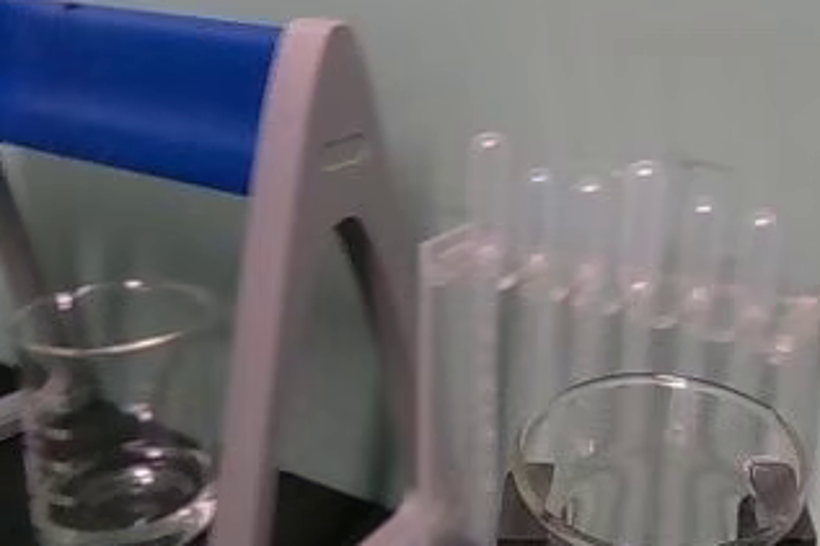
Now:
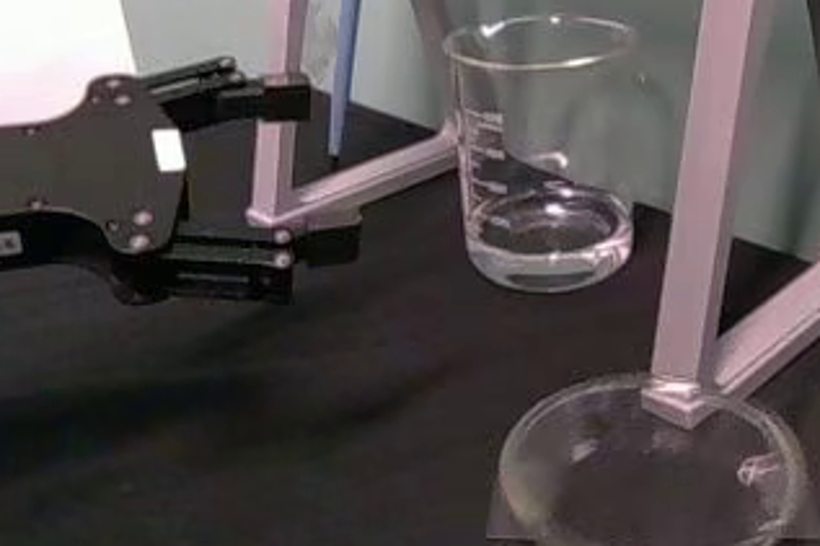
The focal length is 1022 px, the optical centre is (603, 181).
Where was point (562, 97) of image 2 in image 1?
[125, 377]
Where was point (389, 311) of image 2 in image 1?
out of view
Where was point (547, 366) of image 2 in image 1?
out of view
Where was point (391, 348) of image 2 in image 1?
out of view
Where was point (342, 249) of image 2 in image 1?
out of view
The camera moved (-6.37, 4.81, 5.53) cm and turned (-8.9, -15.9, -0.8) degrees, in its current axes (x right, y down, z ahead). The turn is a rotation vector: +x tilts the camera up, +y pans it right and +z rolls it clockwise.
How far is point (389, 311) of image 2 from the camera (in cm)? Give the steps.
Same point in image 1: out of view, so can't triangulate
Depth by eye ≈ 48.5 cm
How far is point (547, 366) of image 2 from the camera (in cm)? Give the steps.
Same point in image 1: out of view, so can't triangulate
Depth by eye ≈ 44.1 cm
